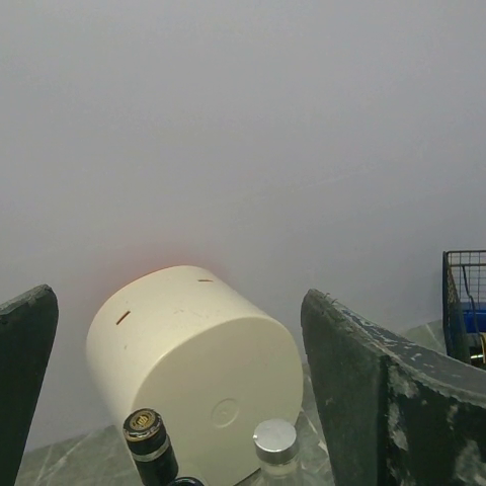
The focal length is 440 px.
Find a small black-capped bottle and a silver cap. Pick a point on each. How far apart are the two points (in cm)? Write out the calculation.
Small black-capped bottle: at (147, 439), depth: about 29.9 cm
Silver cap: at (275, 435), depth: about 32.7 cm
Difference across the image: about 9.4 cm
Depth difference = 32.7 - 29.9 = 2.8 cm
Total distance = sqrt(difference across the image^2 + depth difference^2) = sqrt(9.4^2 + 2.8^2) = 9.8 cm
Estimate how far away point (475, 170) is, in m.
0.682
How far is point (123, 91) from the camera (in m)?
0.552
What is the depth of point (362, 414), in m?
0.095
